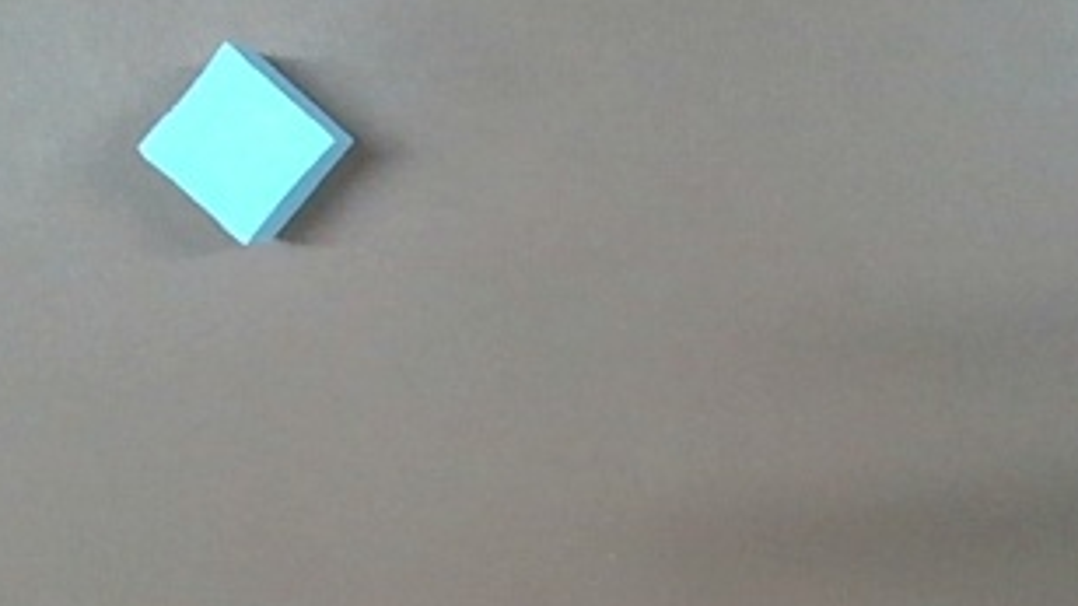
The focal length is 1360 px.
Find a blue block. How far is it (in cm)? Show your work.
Pixel: (246, 141)
Edge pixels: (186, 92), (306, 198)
Size in the image = √((306 − 186)² + (198 − 92)²) = 160 px
Physical size ≈ 6.5 cm
Distance = focal length × physical size ÷ size in the image = 1360 × 6.5 ÷ 160 = 55.2 cm
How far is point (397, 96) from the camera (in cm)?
62.1
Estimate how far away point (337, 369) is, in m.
0.643
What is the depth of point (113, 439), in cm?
65.0
